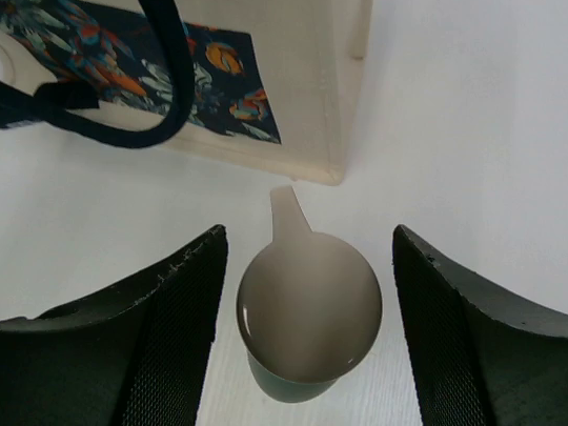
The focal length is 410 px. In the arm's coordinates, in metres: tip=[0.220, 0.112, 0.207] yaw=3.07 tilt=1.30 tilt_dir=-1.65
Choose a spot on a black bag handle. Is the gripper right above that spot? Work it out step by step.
Black bag handle: pixel (8, 107)
Spot straight below the gripper: (308, 232)
Offset right in the picture ≈ -0.203 m
Offset up in the picture ≈ 0.113 m
Picture right, in the arm's axes = (cos(yaw), sin(yaw)) = (cos(3.07), sin(3.07)) = (-0.997, 0.072)
Picture up, in the arm's axes = (-sin(yaw), cos(yaw)) = (-0.072, -0.997)
Move = offset right × picture right + offset up × picture up = -0.203 × (-0.997, 0.072) + 0.113 × (-0.072, -0.997) = (0.194, -0.127) m
Target = tip + move = (0.220, 0.112) + (0.194, -0.127) = (0.414, -0.015) m
Distance to move = √(0.194² + (-0.127)²) = 0.232 m
Lined up (within 0.02 m)? 0.232 ≥ 0.02, so no
